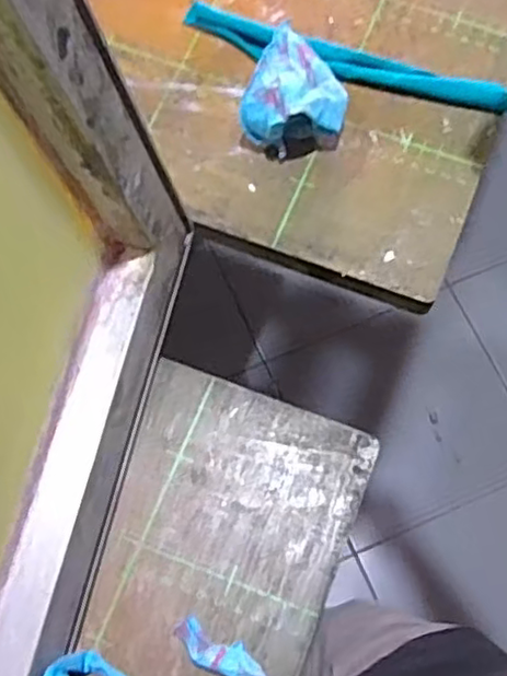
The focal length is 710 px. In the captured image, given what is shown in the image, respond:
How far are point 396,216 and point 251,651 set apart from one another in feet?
0.849

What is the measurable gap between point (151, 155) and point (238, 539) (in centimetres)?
19.5

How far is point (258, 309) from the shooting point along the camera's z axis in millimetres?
1327

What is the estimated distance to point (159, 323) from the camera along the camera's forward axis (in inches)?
15.14

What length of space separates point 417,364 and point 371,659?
0.851m

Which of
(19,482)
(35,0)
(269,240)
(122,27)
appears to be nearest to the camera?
(35,0)

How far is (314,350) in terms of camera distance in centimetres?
132.0

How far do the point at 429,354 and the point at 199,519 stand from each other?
1054mm

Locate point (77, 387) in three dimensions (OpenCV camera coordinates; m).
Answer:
(-0.086, 0.025, 0.353)

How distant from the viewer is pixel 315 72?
0.432m

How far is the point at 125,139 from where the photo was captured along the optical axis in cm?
32.9

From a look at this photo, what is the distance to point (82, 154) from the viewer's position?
313mm

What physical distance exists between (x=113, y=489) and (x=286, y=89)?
0.241m

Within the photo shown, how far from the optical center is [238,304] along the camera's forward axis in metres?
1.336

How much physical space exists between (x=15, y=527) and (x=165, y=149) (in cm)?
24.6

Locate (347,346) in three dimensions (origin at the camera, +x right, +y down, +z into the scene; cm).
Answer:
(17.5, 1.8, 132.3)

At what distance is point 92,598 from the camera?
0.347 m

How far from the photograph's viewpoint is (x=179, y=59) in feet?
1.558

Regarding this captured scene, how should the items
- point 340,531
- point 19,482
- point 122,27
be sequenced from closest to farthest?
point 19,482, point 340,531, point 122,27

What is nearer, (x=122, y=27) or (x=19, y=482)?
(x=19, y=482)

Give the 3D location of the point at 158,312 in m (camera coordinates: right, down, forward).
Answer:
(-0.050, -0.012, 0.382)

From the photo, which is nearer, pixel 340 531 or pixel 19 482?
pixel 19 482

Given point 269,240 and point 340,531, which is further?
point 269,240
